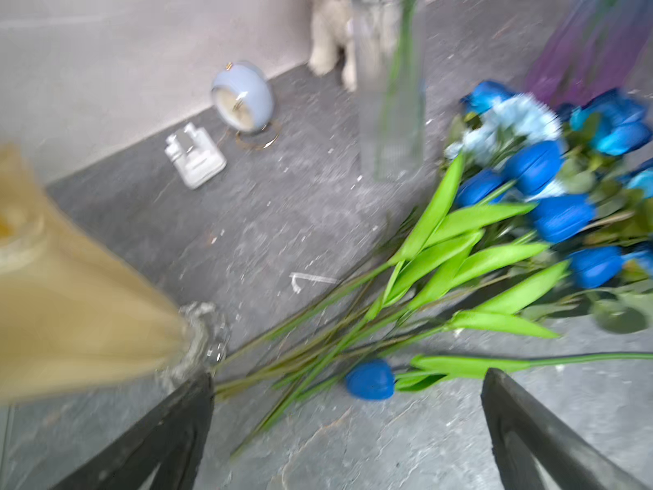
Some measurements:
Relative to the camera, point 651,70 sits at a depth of 353 millimeters.
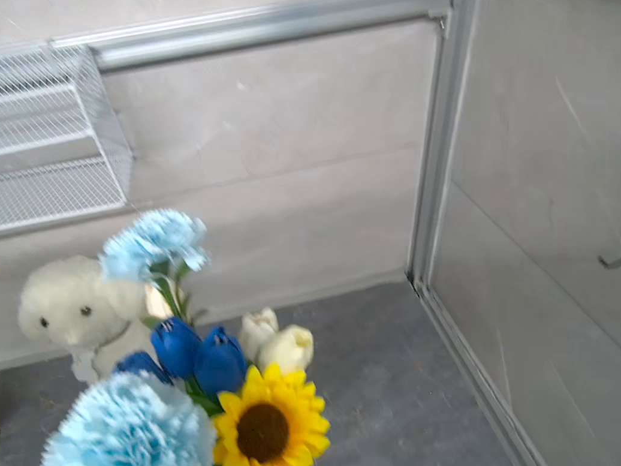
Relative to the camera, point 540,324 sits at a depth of 487 millimeters.
